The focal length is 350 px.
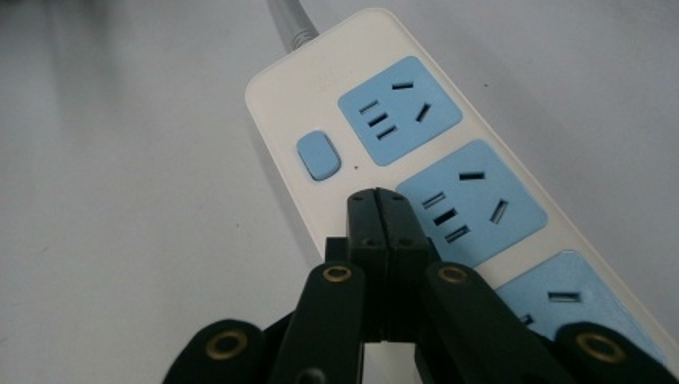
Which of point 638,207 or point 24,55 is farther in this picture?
point 24,55

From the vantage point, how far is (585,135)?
0.442 feet

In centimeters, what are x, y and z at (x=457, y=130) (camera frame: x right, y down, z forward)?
(3.9, -2.0, 11.6)

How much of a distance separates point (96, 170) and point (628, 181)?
0.807 ft

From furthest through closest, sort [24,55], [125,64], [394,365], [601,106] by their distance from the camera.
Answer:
[24,55] > [125,64] > [601,106] > [394,365]

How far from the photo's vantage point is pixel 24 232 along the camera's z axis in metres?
0.186

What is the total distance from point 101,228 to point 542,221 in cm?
19.4

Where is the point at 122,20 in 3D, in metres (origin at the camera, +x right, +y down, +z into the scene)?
(-0.143, -0.113, 0.227)

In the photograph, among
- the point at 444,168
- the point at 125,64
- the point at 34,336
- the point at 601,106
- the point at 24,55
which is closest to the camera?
the point at 444,168

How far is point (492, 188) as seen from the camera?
107mm

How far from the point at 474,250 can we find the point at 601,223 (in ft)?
0.191

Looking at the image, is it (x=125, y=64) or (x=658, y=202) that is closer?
(x=658, y=202)

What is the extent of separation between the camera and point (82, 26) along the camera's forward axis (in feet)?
0.772

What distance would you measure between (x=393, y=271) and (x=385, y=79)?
82 mm

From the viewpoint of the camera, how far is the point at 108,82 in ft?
0.689

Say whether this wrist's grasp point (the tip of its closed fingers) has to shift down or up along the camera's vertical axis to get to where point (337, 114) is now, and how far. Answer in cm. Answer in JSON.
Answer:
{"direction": "up", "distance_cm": 3.5}

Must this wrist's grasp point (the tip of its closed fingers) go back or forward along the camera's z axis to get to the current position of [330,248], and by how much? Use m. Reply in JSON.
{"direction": "back", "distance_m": 0.024}

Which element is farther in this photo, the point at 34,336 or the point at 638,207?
the point at 34,336

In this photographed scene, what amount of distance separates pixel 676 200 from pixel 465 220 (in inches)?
3.16

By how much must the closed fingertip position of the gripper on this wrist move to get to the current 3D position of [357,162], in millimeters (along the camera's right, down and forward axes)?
(-2, -17, 9)

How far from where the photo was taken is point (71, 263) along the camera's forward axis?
17.2cm

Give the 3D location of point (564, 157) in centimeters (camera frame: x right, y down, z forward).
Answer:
(8.7, -1.3, 13.4)

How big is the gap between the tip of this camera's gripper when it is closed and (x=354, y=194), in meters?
0.007

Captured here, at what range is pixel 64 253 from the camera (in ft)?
0.574

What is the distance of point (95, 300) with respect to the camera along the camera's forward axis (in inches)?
6.38

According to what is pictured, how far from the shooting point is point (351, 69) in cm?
13.4

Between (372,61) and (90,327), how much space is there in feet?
0.560
